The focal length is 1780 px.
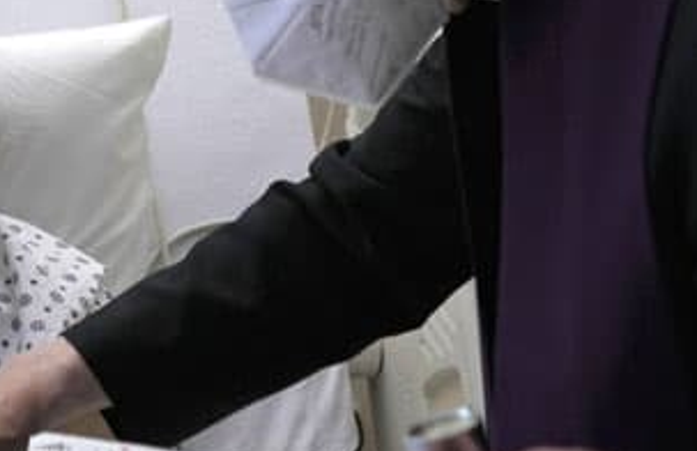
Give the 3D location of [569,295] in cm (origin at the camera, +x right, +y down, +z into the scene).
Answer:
(13, 4, 109)

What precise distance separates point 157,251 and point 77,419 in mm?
659

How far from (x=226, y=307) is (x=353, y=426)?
28.0 inches

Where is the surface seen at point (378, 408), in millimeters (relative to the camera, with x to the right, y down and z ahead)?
(37, 232, 2281)

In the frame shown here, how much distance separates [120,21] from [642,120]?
1.48m

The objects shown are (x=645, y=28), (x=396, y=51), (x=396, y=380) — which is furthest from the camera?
(x=396, y=380)

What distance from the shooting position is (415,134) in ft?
4.93

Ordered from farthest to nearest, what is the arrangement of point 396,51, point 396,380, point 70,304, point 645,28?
point 396,380 > point 70,304 > point 396,51 > point 645,28

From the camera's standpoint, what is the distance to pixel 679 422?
1.06 meters

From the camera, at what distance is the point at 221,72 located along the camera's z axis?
7.95ft

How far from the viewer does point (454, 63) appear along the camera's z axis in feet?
4.27

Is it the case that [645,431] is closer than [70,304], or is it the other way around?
[645,431]

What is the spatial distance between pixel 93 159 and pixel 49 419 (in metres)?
0.81

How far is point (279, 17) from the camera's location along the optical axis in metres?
1.27

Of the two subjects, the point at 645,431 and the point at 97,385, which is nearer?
the point at 645,431

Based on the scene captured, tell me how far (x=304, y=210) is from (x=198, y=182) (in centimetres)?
83

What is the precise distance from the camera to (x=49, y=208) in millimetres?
2206

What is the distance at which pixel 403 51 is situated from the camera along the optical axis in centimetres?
131

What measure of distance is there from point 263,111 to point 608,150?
1370 mm

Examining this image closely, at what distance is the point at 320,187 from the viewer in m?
1.54

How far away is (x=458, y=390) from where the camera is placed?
2195 millimetres

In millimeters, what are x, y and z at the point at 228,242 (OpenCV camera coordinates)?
(-103, 15, 1531)

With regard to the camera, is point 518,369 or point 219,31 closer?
point 518,369
